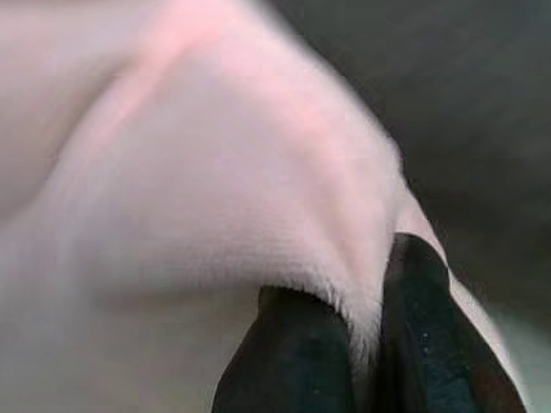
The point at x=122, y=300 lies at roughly 7.9 centimeters from the camera.
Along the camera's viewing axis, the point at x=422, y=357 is 6.1 centimeters out.
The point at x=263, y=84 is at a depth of 8.2 centimeters.
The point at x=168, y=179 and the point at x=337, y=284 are 2.8 centimeters apart.
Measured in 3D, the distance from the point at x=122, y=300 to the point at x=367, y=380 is 3.8 centimeters.
